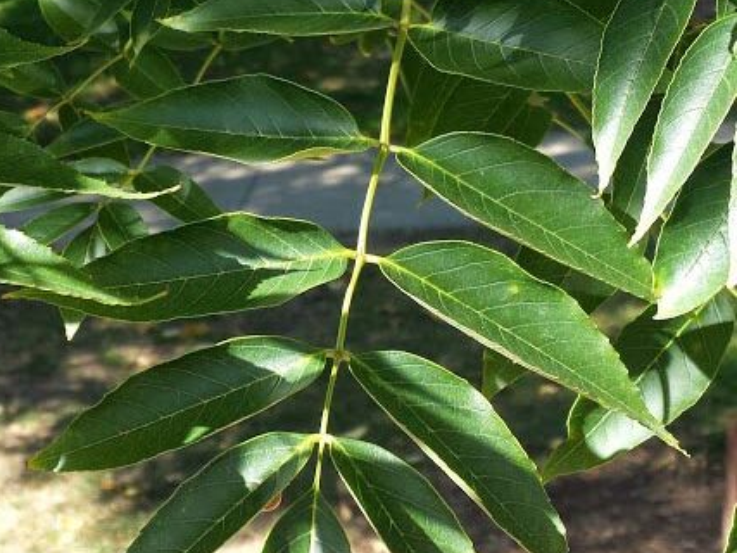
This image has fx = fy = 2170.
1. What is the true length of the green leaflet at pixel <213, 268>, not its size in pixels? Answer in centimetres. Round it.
10 centimetres
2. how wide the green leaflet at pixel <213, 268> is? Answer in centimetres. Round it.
3 centimetres
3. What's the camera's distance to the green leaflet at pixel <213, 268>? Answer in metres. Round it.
0.64 metres
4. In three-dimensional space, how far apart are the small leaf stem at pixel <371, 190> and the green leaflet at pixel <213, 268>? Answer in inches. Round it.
3 inches
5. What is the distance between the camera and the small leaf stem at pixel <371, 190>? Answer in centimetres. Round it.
70 centimetres
